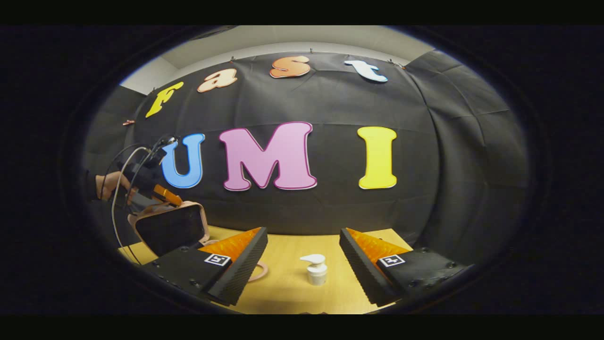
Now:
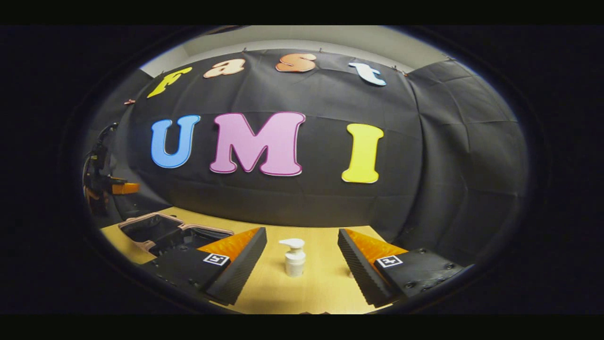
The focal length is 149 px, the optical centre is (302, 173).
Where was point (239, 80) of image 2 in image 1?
[235, 91]
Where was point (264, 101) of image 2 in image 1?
[266, 113]
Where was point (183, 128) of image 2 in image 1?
[189, 147]
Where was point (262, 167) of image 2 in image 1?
[276, 182]
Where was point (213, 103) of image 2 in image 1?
[213, 119]
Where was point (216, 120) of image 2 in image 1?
[221, 137]
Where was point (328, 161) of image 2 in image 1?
[343, 170]
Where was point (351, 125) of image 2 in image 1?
[362, 129]
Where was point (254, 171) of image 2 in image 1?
[268, 186]
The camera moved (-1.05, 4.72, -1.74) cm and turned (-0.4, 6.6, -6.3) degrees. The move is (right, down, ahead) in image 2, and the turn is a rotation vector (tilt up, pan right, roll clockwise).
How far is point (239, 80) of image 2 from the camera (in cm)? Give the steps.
Same point in image 1: (235, 91)
Lens distortion: too large to triangulate
Depth ≈ 52.4 cm
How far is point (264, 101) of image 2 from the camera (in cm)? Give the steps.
Same point in image 1: (266, 113)
Lens distortion: too large to triangulate
Depth ≈ 53.6 cm
